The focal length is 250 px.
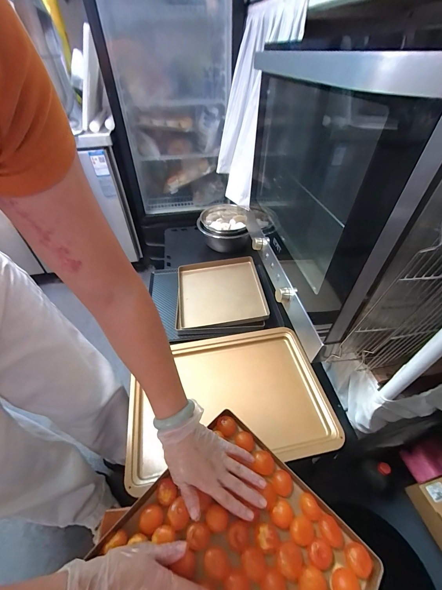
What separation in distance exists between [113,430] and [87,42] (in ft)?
4.948

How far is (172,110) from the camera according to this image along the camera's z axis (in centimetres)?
135.6

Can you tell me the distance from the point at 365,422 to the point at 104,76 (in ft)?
5.325

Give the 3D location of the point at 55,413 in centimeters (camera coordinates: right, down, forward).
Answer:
(-37.1, 26.4, 55.9)

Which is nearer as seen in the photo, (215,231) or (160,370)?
(160,370)

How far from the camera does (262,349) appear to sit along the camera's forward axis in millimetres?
748

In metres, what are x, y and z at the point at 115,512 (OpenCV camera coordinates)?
(-0.159, 0.325, 0.375)

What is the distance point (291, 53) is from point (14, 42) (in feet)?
1.432

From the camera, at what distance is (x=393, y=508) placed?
0.783 meters

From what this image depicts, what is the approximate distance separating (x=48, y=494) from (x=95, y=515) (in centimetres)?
26.2

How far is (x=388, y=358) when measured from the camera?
51.1cm

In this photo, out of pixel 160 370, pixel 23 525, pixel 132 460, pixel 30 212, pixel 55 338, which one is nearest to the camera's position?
pixel 30 212

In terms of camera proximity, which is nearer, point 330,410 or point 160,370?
point 160,370

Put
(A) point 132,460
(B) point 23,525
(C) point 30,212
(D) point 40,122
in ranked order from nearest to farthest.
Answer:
1. (D) point 40,122
2. (C) point 30,212
3. (A) point 132,460
4. (B) point 23,525

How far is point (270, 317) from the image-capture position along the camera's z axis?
31.88 inches

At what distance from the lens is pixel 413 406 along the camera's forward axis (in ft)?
1.764

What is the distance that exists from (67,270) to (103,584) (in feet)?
1.089

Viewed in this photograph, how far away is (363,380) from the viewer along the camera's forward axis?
55.3 centimetres

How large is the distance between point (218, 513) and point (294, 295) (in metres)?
0.450

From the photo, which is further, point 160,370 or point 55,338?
point 55,338

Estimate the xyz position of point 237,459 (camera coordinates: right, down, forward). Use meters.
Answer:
(0.026, 0.257, 0.391)

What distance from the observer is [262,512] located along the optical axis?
375 mm

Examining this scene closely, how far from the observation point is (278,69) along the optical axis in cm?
47.2
